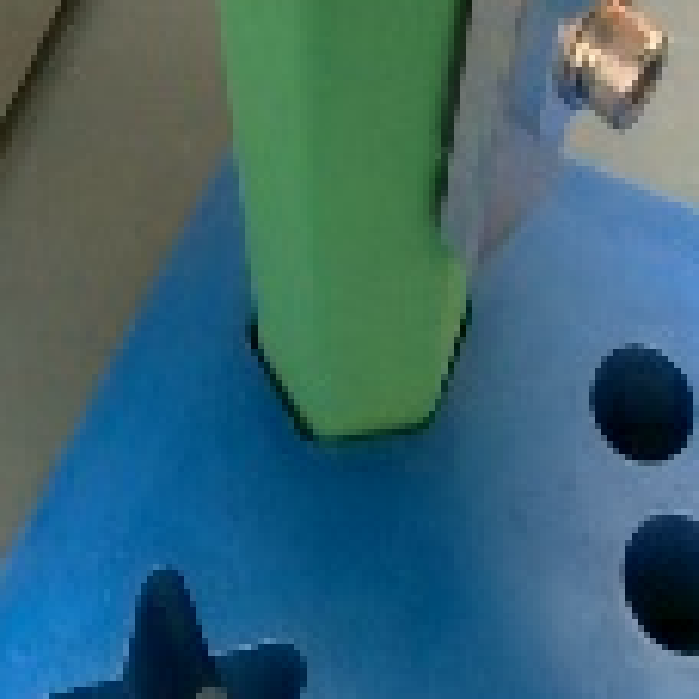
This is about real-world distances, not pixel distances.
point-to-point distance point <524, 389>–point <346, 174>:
7.3 centimeters
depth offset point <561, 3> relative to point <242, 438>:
-7.3 centimeters
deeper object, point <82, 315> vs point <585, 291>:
point <82, 315>
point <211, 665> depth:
18.7 centimeters
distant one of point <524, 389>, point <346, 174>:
point <524, 389>
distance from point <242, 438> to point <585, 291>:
7.5 centimeters
